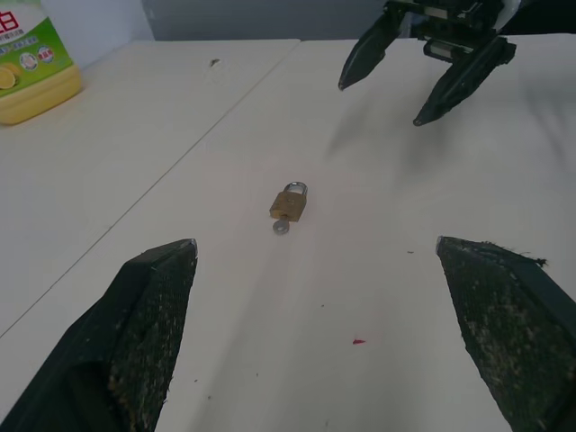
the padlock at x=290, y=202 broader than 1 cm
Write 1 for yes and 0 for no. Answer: 1
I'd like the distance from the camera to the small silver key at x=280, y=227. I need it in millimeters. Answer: about 268 mm
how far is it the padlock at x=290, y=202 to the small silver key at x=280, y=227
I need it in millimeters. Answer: about 22 mm
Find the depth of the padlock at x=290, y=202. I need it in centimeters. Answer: about 27.6 cm
